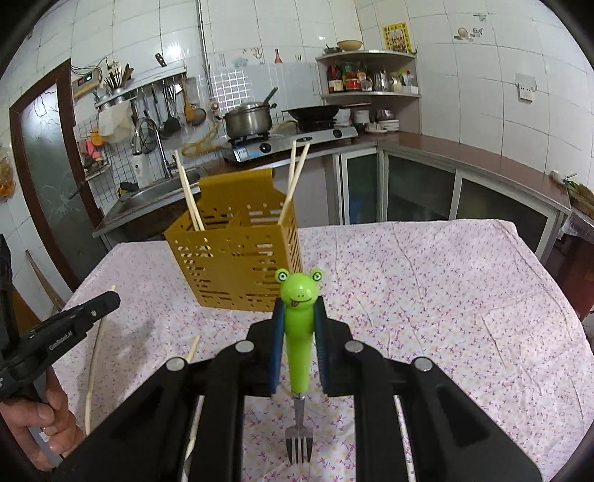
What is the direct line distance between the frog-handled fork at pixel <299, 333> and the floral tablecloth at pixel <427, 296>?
24.0 cm.
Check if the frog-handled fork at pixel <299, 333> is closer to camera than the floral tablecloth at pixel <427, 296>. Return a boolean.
True
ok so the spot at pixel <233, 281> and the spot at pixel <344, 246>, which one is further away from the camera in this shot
The spot at pixel <344, 246>.
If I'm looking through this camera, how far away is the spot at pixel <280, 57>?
120.4 cm.
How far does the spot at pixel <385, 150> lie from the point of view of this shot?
116.0 cm.
